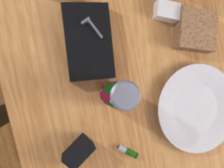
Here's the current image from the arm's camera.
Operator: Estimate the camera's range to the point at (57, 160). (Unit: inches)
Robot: 18.6in.
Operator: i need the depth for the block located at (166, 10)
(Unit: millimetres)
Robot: 494mm.
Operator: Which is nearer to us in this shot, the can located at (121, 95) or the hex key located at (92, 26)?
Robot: The can.
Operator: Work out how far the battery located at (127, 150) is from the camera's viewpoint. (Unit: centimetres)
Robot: 48.7cm.
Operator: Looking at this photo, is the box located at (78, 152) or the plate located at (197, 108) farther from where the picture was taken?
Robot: The plate.
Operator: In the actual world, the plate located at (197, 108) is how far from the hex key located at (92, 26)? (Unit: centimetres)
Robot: 31.5cm.
